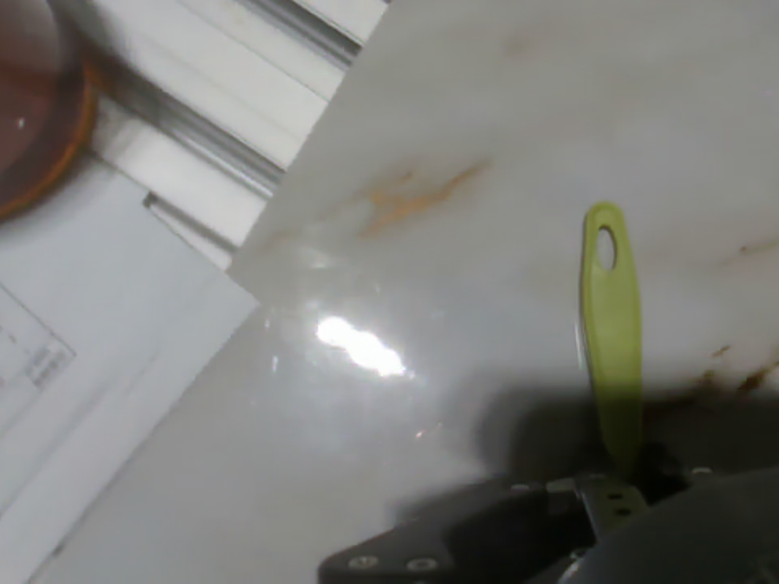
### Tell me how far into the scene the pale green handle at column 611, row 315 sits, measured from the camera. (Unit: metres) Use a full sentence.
The distance from the camera to the pale green handle at column 611, row 315 is 0.218 m.

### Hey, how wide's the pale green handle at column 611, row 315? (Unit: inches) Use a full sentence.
The pale green handle at column 611, row 315 measures 0.7 in across.

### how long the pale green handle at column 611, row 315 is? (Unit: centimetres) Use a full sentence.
The longest side of the pale green handle at column 611, row 315 is approximately 7.7 cm.

